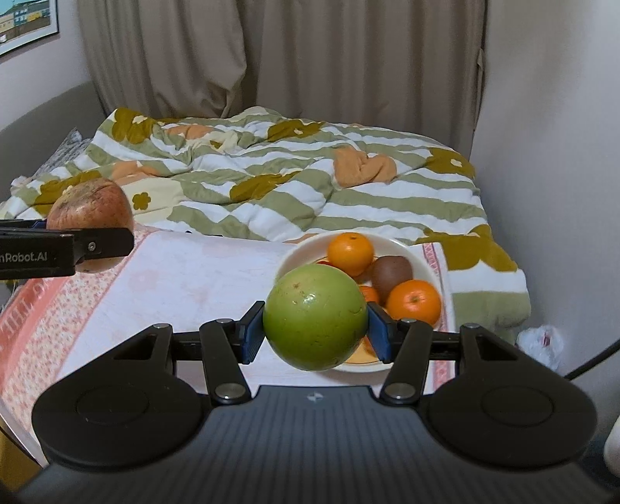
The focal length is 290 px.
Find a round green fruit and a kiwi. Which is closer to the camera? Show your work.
Round green fruit: pixel (315, 315), depth ≈ 10.9 cm
Kiwi: pixel (390, 270), depth ≈ 32.7 cm
Depths: 10.9 < 32.7
Closer: round green fruit
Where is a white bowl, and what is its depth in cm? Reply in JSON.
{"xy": [313, 249], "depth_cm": 37.7}
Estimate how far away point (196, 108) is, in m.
1.294
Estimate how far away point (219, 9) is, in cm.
92.8
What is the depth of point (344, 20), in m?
1.002
